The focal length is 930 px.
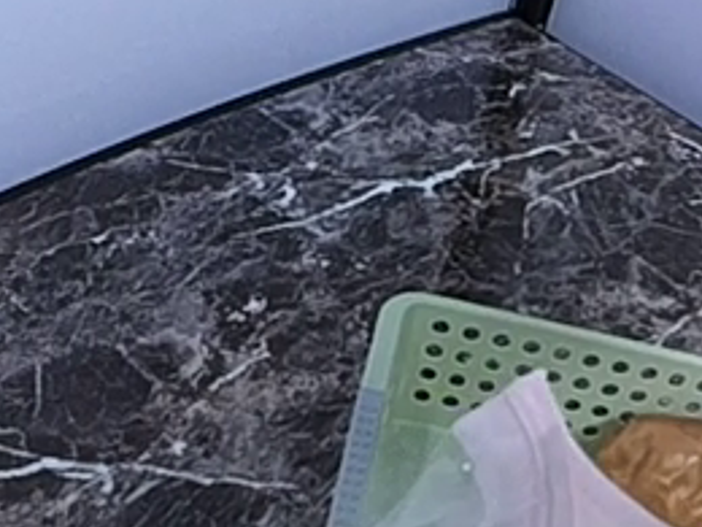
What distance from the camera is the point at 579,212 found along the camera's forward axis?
2.111 feet

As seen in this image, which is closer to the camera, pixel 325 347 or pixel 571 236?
pixel 325 347

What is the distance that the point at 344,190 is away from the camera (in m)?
0.625

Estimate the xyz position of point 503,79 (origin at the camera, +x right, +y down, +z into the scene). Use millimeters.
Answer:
(128, -158, 776)

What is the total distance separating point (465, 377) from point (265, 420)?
4.13 inches

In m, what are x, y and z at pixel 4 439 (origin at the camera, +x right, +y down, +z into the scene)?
(-0.176, 0.084, 0.439)

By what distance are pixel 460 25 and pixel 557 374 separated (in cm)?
49.1

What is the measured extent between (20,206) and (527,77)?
43.9 cm

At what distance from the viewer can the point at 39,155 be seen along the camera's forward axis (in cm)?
60.9

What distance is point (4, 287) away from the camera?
51.7 centimetres

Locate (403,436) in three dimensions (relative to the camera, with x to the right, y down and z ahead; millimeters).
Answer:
(26, 88, 466)

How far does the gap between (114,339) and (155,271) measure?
5.8cm

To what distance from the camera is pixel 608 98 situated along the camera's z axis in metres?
0.780

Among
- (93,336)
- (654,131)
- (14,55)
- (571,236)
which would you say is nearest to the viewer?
(93,336)

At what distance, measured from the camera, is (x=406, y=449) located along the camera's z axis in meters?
0.458

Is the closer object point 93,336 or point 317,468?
point 317,468

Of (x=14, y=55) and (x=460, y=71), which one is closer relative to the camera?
(x=14, y=55)

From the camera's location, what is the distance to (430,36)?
0.819 m

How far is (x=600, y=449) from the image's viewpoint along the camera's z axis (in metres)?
0.429

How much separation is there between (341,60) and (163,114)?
0.595 feet

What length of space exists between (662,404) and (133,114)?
0.420 m

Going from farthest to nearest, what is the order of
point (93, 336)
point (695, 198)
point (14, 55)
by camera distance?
point (695, 198), point (14, 55), point (93, 336)

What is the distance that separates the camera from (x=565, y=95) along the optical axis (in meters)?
0.768
